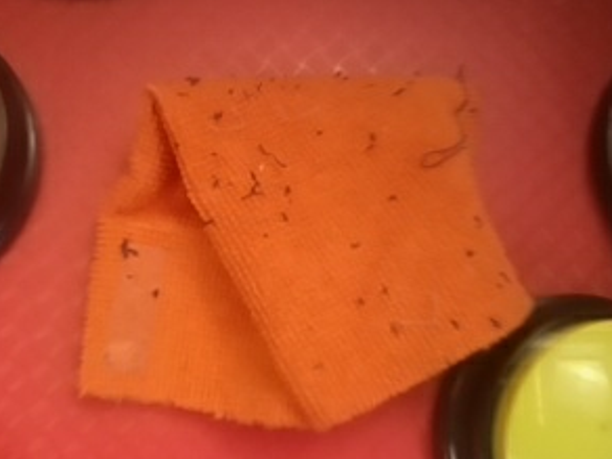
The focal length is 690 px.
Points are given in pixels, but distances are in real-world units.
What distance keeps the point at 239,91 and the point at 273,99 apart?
0.40 inches

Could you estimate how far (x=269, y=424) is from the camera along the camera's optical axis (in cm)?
19.4

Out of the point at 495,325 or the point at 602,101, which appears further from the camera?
the point at 602,101

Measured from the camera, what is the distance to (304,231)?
198 mm

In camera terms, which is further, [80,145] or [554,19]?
[554,19]

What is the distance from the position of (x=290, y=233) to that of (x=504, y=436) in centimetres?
8.3

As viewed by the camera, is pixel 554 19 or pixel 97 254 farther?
pixel 554 19

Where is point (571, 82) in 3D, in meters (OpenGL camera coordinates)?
(0.092, 0.051, -0.258)

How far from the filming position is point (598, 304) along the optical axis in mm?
222

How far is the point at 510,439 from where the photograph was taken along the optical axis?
19.4 centimetres

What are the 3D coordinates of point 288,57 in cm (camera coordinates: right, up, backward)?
(-0.6, 5.7, -24.0)

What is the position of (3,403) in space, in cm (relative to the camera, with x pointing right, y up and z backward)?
(-9.4, -5.3, -20.1)

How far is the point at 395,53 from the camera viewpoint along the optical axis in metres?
0.25

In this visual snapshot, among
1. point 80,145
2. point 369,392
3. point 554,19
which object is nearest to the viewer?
point 369,392

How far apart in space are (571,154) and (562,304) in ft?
0.19

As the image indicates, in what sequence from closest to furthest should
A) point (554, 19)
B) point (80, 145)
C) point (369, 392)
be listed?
point (369, 392), point (80, 145), point (554, 19)

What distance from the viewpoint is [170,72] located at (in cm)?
23.2

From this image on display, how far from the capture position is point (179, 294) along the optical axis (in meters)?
0.21

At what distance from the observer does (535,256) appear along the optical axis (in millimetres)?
241

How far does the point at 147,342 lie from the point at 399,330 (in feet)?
0.24

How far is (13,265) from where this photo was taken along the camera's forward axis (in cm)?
21.0

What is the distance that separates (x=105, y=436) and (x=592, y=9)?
0.23 meters

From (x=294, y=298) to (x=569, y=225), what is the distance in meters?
0.11
